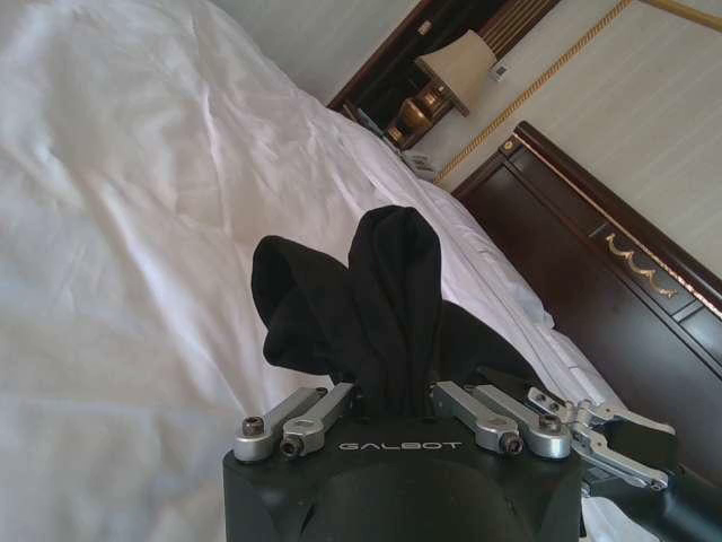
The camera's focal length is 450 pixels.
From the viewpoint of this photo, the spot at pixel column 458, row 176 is 8.1 ft away.
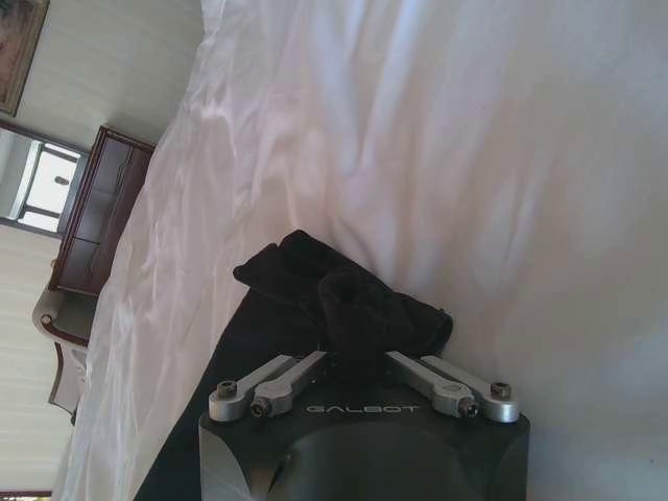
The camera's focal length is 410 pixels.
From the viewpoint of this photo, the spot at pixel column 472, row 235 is 0.5 ft away.
